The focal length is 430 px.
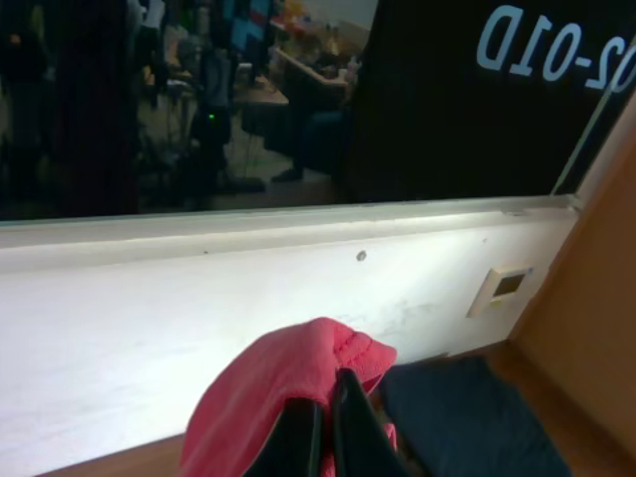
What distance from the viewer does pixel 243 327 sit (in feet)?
2.08

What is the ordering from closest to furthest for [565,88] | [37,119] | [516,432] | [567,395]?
[37,119] → [565,88] → [516,432] → [567,395]

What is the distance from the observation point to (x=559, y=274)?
0.96 m

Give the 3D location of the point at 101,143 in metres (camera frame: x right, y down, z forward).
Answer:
(-0.233, -0.102, 0.468)

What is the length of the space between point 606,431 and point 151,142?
3.398 ft

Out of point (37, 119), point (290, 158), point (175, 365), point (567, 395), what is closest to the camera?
point (37, 119)

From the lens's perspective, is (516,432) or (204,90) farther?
(516,432)

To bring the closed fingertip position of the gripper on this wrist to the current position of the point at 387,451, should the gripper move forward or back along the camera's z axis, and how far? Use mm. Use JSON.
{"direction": "back", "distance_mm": 35}

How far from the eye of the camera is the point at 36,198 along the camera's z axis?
1.530ft

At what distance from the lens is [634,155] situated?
81.3 cm

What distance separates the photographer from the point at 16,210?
463mm

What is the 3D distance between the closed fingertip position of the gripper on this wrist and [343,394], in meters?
0.02

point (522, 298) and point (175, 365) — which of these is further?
point (522, 298)

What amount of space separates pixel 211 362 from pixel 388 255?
0.32 meters

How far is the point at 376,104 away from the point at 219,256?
0.29 metres

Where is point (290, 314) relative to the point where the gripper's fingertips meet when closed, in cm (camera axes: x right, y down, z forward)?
(-4.4, 8.3, 56.9)

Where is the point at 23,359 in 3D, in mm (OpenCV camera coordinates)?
(-342, 141, 505)

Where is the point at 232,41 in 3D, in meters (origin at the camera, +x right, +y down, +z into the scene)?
(-0.092, -0.213, 0.467)

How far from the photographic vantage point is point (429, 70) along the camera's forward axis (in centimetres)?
58.4

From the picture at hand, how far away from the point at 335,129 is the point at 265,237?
0.568 feet

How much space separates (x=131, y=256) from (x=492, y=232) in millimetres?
606

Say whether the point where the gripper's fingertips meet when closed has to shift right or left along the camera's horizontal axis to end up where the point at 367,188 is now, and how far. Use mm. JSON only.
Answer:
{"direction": "right", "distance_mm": 74}

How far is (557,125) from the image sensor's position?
765 mm

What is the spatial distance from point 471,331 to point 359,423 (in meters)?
0.98

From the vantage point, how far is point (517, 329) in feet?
3.47

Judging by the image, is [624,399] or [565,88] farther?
[624,399]

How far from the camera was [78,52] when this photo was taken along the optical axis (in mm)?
416
